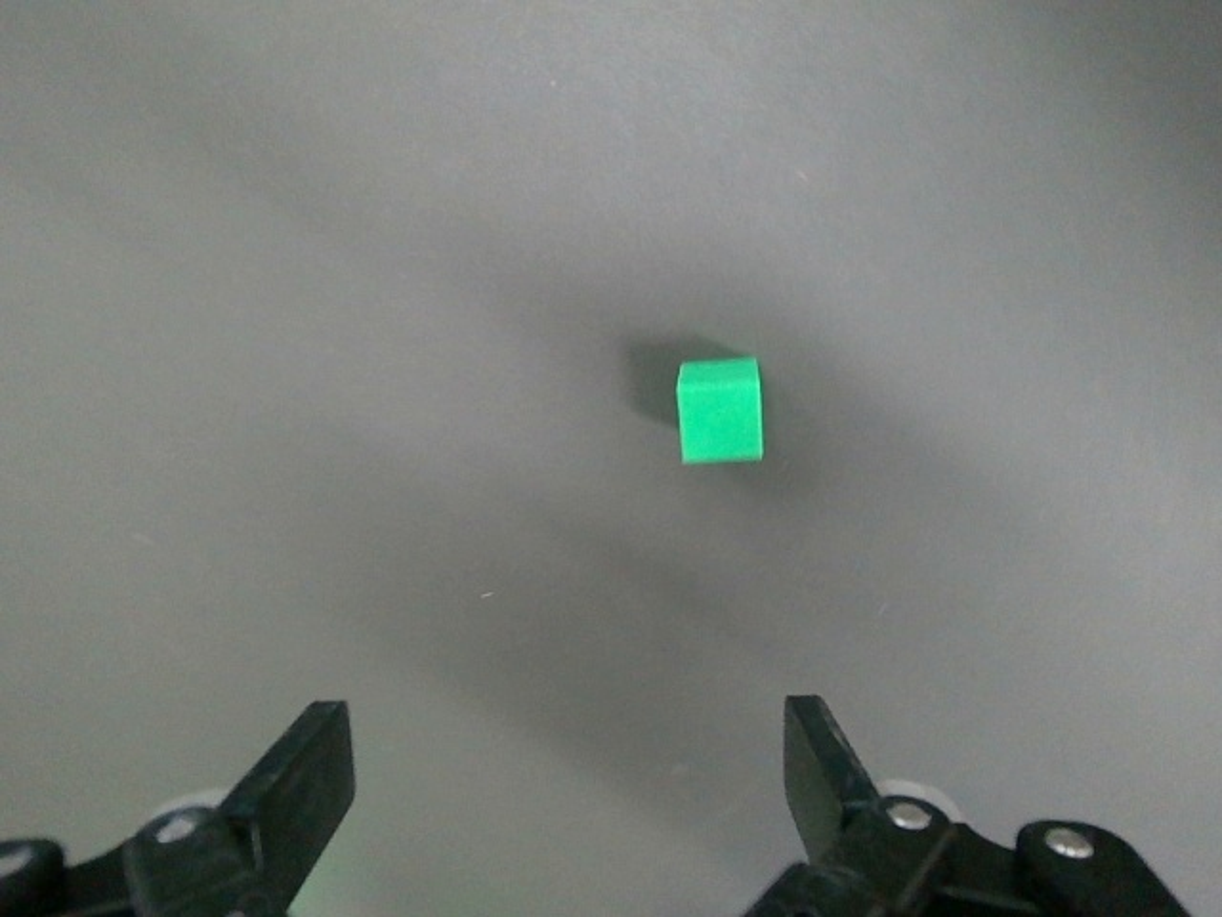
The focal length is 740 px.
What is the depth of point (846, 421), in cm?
34.5
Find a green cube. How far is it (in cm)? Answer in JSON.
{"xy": [718, 390], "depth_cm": 31.3}
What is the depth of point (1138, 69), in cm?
27.4
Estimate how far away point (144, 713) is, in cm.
49.3
